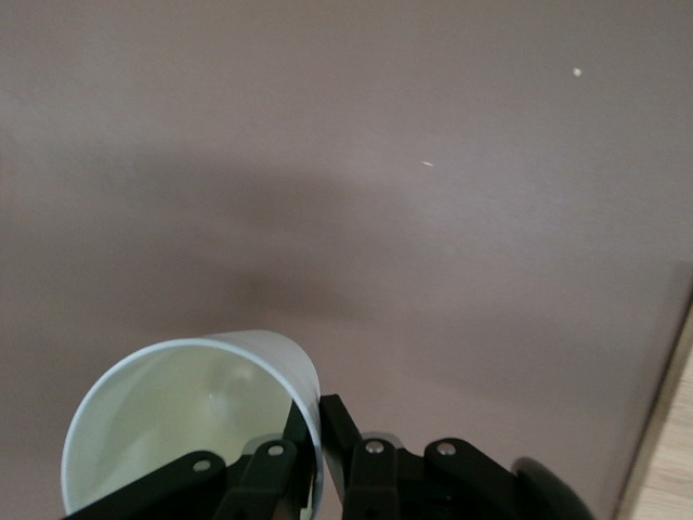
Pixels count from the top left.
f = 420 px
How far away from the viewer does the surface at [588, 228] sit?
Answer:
32.0 centimetres
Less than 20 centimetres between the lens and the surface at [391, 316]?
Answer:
no
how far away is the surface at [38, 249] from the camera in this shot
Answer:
34.3 centimetres
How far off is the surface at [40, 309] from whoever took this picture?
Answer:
35.0 centimetres
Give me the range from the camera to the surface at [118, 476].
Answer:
15.1 centimetres
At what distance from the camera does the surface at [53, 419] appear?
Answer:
36.6 centimetres
